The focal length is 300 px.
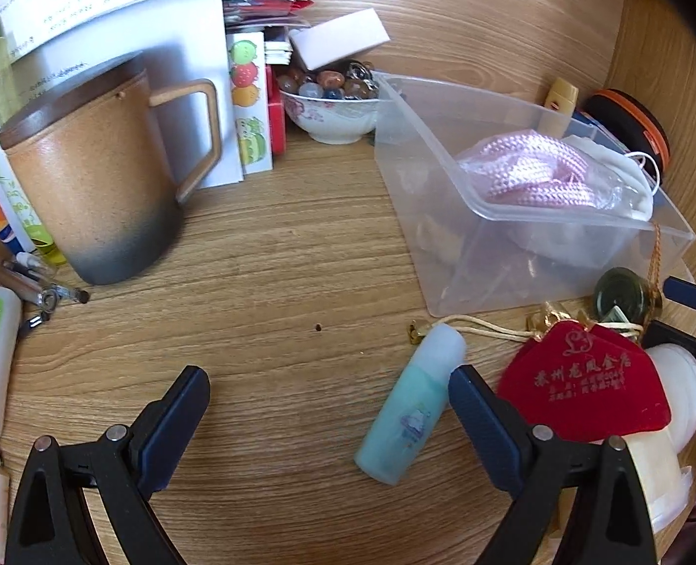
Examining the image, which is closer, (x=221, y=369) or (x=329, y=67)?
(x=221, y=369)

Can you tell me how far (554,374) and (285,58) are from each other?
0.748 ft

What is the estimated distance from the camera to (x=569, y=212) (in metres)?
0.094

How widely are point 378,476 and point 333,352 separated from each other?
5.9cm

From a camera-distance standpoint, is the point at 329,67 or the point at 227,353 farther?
the point at 329,67

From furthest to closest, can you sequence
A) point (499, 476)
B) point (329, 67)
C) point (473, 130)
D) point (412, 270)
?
point (473, 130) → point (329, 67) → point (412, 270) → point (499, 476)

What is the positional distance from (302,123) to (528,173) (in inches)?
7.28

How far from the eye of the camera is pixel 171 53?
0.377ft

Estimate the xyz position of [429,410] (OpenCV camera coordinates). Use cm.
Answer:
(3.2, 4.9, 10.6)

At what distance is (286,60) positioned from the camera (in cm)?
15.7

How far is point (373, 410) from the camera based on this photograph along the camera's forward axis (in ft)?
0.388

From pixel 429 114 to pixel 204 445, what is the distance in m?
0.261

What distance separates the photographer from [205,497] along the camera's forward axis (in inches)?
3.44

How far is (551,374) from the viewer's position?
0.325 feet

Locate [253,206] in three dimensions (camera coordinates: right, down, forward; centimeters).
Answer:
(-6.2, -5.0, 19.0)

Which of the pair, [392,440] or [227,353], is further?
[227,353]

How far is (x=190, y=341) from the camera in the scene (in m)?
0.129

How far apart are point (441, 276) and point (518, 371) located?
0.187 ft

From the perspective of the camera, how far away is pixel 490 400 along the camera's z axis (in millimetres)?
84

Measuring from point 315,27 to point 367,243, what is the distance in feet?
0.563

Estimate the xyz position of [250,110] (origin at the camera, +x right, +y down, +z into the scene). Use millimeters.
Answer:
(-64, -116, 174)

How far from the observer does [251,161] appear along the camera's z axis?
0.675 feet

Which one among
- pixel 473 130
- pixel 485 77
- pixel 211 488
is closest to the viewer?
pixel 211 488
